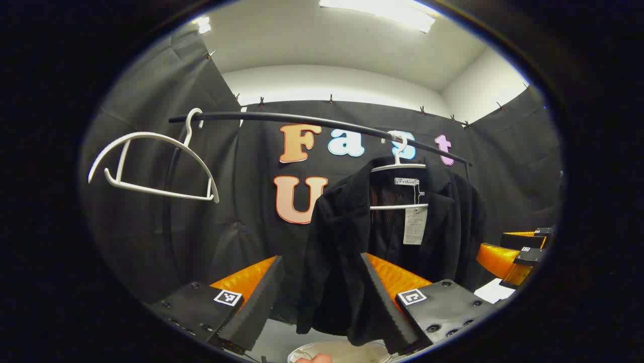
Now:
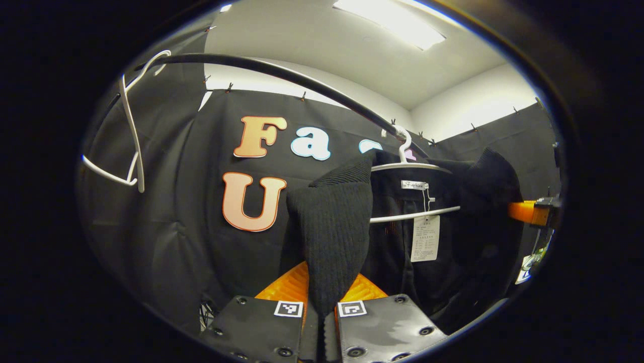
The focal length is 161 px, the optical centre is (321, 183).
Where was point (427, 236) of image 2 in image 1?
[416, 223]
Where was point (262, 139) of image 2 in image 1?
[302, 144]
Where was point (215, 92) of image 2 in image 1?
[249, 107]
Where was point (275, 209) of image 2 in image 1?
hidden
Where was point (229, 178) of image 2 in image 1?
[279, 181]
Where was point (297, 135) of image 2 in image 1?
[331, 136]
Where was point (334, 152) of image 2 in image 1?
[367, 147]
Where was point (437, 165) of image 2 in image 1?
[427, 163]
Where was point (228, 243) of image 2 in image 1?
[281, 234]
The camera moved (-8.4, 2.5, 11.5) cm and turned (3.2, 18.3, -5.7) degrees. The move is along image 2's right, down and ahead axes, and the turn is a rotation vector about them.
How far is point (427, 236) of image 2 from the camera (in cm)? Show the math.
In image 1: (416, 223)
Lens distortion: too large to triangulate
Depth by eye: about 20.6 cm
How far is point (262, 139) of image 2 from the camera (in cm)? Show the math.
In image 1: (302, 144)
Lens distortion: too large to triangulate
Depth by eye: about 84.4 cm
